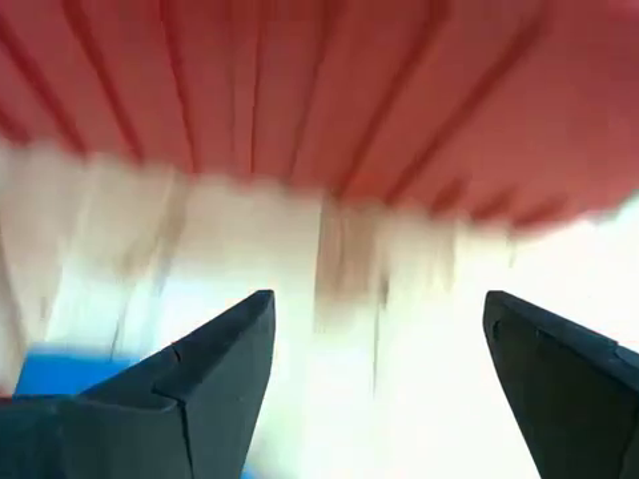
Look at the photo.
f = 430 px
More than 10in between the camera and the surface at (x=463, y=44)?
no
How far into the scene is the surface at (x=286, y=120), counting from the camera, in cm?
About 20.0cm from the camera.
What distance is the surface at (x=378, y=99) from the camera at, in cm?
It's roughly 17.3cm from the lens.
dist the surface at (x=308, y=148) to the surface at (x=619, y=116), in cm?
The distance is about 13.7cm.
